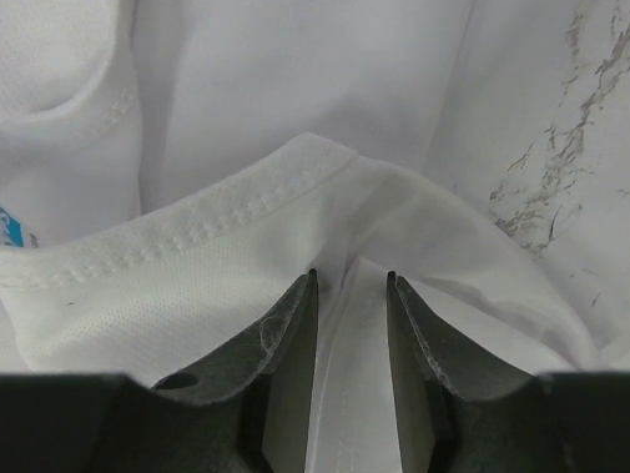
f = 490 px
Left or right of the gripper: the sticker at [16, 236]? Confirmed: left.
